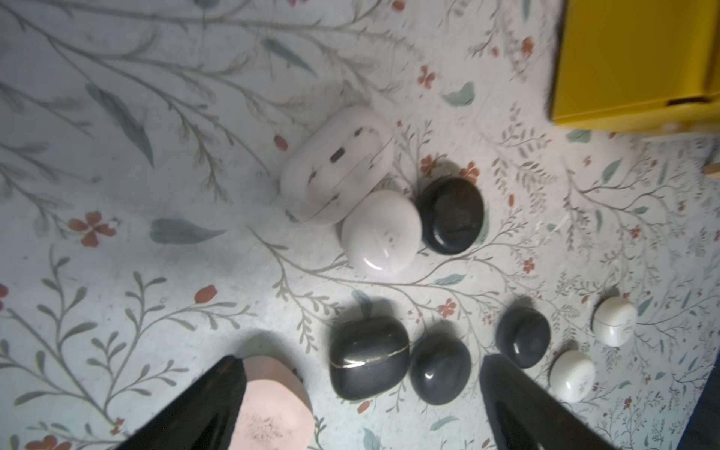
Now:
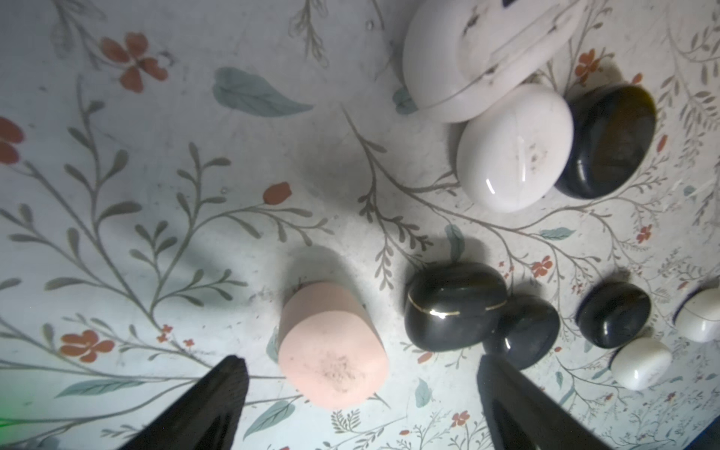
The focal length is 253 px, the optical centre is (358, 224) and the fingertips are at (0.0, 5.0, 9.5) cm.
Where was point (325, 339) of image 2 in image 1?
[249, 405]
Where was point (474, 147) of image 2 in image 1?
[349, 237]
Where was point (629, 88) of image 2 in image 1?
[453, 180]
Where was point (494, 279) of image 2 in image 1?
[396, 328]
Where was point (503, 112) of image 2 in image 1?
[359, 214]
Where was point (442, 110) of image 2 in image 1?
[312, 222]
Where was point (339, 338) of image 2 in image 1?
[261, 403]
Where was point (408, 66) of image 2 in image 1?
[284, 199]
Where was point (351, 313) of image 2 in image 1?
[270, 379]
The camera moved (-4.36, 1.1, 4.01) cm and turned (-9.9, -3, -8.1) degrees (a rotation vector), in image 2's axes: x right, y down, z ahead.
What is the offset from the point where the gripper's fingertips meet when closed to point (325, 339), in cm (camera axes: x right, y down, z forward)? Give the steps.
Same point in image 1: (249, 405)
Lens distortion: small
Corrected for the turn = (249, 405) rotated by (9.9, 3, 8.1) degrees = (255, 329)
Parallax in x = 255 − 325 = -70 px
Pixels from centre = 255 − 358 = -103 px
Depth = (focal length × move right − pixels from centre × move ahead) ÷ parallax = (253 × (-4.36) − (-103) × 4.01) ÷ (-70) = (-1103.08 − (-413.03)) ÷ (-70) = -690.05 ÷ (-70) = 9.9 cm
Right of the camera ≈ -1.3 cm
Down from the camera ≈ 4.2 cm
Offset = (right, down, depth) − fingertips = (-1.3, 4.2, 9.9) − (0.0, 5.0, 9.5) = (-1.3, -0.8, 0.4) cm
Would closing now pinch that exact spot? maybe
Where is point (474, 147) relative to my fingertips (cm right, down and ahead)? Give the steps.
Same point in image 1: (349, 237)
Lens distortion: small
Corrected for the turn = (349, 237) rotated by (9.9, 3, 8.1) degrees = (364, 193)
Parallax in x = 364 − 474 = -110 px
Pixels from centre = 364 − 358 = 6 px
Depth = (focal length × move right − pixels from centre × move ahead) ÷ parallax = (253 × (-4.36) − 6 × 4.01) ÷ (-110) = (-1103.08 − 24.06) ÷ (-110) = -1127.14 ÷ (-110) = 10.2 cm
Right of the camera ≈ 4.7 cm
Down from the camera ≈ -2.9 cm
Offset = (right, down, depth) − fingertips = (4.7, -2.9, 10.2) − (0.0, 5.0, 9.5) = (4.7, -7.9, 0.7) cm
Would closing now pinch that exact spot? no
